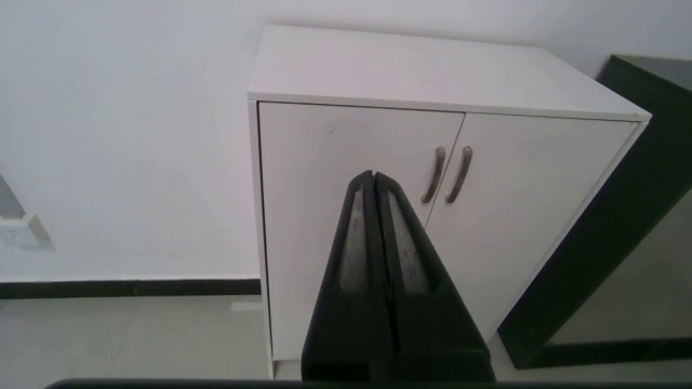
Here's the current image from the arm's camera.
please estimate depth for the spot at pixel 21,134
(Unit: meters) Estimated at 0.651 m.
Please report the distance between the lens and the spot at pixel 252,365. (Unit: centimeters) Roughly 87.4 cm.
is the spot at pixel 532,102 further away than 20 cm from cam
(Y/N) Y.
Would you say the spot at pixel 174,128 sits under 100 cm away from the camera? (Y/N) Y.
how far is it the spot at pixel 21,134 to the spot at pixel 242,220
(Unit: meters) It's about 0.433 m.
